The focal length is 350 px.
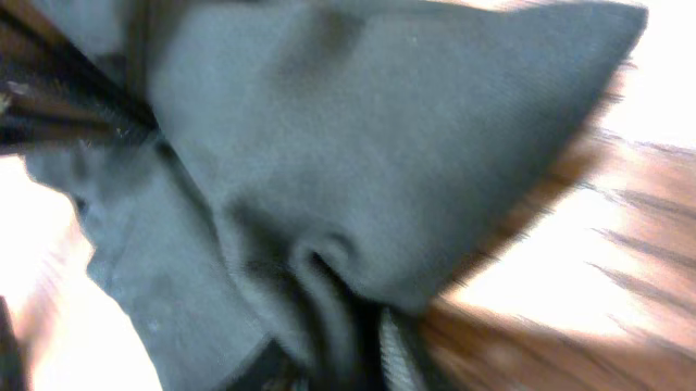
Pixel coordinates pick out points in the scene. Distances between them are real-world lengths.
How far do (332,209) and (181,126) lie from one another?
0.331 ft

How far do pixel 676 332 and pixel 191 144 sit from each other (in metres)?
0.177

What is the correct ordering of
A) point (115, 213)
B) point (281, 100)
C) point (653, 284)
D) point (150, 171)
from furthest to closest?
point (115, 213) → point (150, 171) → point (281, 100) → point (653, 284)

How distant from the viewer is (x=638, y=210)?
79 mm

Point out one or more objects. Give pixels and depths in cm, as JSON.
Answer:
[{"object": "cloth", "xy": [359, 142], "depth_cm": 11.0}]

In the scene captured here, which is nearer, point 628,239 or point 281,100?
point 628,239

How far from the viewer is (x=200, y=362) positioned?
0.566ft

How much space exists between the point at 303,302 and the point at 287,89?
7.2 cm

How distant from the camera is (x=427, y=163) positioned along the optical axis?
0.319 ft

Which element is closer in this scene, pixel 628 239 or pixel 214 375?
pixel 628 239

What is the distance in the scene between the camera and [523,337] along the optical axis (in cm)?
9.3

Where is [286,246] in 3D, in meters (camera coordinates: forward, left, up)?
(0.123, 0.020, -0.018)

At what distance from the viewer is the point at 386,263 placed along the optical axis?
10.1 centimetres

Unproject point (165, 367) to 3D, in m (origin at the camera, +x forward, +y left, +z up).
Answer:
(0.190, 0.097, -0.095)

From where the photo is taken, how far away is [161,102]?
0.588ft

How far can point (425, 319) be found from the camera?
0.360 ft

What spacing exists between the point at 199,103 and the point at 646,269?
0.166 metres

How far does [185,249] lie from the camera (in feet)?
0.576
